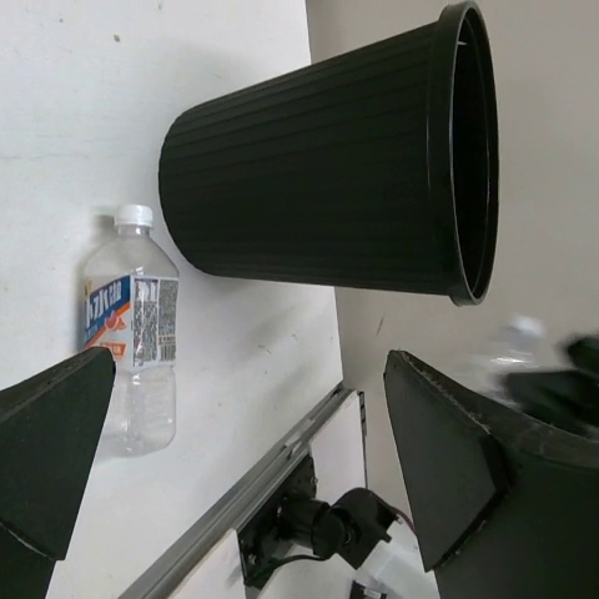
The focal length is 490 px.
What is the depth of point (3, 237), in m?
0.338
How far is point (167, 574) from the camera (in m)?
0.489
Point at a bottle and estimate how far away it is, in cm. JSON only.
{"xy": [130, 275], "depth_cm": 36.4}
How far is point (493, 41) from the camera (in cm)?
65.5
